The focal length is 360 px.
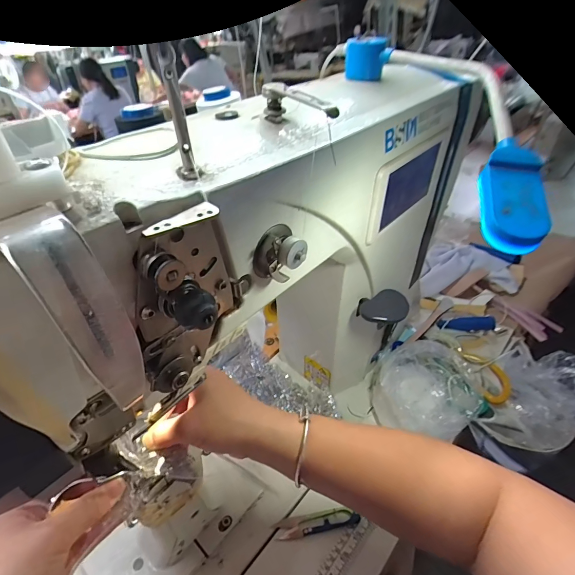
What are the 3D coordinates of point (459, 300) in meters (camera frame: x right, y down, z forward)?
(0.330, 0.024, 0.685)

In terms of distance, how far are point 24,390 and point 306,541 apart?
0.376 metres

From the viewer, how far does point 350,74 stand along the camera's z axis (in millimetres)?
344

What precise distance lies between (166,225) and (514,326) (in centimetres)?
69.7

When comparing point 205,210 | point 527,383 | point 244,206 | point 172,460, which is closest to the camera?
point 205,210

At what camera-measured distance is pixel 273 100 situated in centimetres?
25.1

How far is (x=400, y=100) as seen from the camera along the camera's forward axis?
0.306 m

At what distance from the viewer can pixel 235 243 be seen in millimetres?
222

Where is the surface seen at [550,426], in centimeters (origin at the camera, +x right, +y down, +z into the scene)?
(38.4, 20.4, 52.1)

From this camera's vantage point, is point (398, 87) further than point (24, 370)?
Yes

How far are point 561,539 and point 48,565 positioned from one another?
1.066 feet

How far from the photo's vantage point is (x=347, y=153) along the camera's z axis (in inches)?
10.52

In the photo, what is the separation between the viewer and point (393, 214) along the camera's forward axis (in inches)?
14.83

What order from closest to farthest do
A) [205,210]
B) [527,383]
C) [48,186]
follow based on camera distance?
[48,186] → [205,210] → [527,383]

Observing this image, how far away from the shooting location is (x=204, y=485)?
44.5cm

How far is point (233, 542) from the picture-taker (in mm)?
417

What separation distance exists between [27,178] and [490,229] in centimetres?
20.6

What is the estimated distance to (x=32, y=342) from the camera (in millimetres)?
158

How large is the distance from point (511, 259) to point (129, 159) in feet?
2.427

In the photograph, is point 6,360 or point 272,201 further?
point 272,201

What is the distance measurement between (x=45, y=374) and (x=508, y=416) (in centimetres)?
55.8

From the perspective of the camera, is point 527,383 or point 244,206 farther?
point 527,383

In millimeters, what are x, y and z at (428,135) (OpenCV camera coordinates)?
(137, -148, 346)
